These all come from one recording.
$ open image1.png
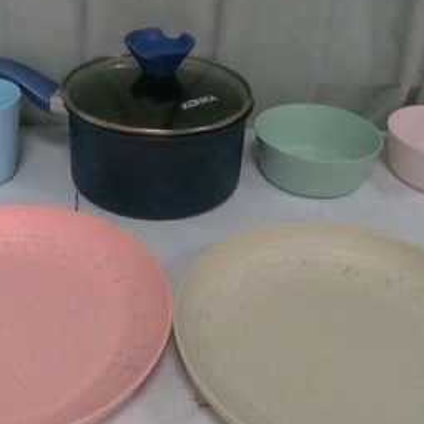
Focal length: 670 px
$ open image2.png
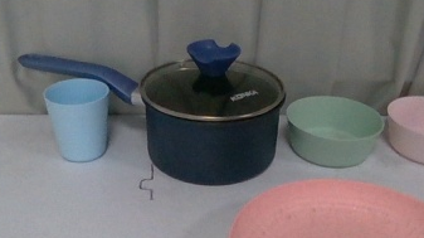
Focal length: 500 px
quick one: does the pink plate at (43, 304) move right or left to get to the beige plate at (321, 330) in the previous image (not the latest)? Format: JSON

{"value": "right"}

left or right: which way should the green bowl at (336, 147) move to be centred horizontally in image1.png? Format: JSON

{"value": "left"}

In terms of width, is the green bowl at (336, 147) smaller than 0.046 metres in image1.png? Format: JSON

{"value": false}

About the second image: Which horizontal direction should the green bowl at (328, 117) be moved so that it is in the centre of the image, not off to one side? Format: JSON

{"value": "left"}

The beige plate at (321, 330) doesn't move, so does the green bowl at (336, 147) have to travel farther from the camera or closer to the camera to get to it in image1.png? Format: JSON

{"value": "closer"}

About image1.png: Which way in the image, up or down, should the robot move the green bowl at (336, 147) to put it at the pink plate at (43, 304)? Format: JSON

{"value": "down"}

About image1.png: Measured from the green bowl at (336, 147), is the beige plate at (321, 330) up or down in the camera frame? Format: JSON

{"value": "down"}

